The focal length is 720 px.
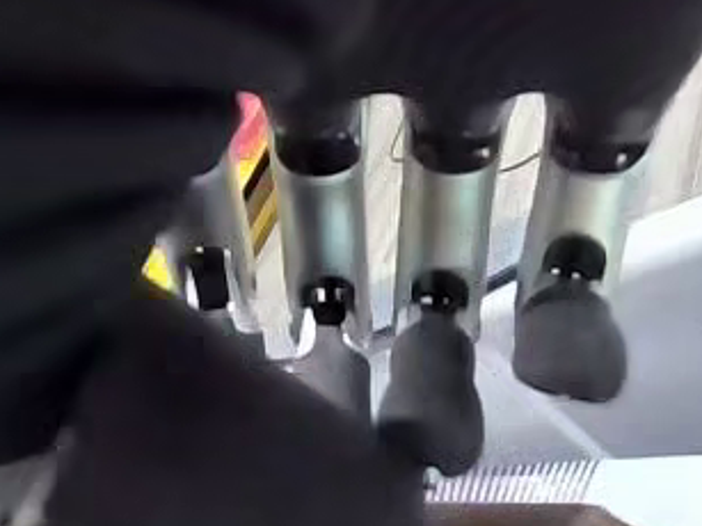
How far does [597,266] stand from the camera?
130mm

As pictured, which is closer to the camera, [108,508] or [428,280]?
[108,508]

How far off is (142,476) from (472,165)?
0.078 metres

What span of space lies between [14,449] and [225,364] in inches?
0.96

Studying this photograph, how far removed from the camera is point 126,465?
71mm

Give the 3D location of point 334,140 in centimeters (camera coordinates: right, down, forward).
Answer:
(-0.3, -2.1, 12.9)

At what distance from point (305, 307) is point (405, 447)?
0.047 m

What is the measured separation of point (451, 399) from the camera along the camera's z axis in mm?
112

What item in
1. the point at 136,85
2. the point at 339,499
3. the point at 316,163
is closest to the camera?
the point at 136,85

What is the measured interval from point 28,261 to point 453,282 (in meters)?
0.094

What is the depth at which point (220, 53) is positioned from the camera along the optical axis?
0.063 metres

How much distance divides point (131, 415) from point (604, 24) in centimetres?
6.6

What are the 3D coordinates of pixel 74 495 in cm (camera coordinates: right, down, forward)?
(-2.7, 2.2, 6.7)

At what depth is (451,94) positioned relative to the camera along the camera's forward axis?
96mm

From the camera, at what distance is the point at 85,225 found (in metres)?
0.064

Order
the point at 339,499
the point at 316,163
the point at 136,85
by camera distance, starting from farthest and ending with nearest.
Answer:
1. the point at 316,163
2. the point at 339,499
3. the point at 136,85

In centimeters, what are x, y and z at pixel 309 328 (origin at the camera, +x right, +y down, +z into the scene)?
(-0.8, 1.2, 13.6)

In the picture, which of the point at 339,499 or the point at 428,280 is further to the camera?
the point at 428,280

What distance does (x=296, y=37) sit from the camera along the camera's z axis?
0.224ft

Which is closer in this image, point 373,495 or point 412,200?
point 373,495

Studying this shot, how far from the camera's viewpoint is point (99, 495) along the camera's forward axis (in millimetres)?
68

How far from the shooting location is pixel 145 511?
70 millimetres
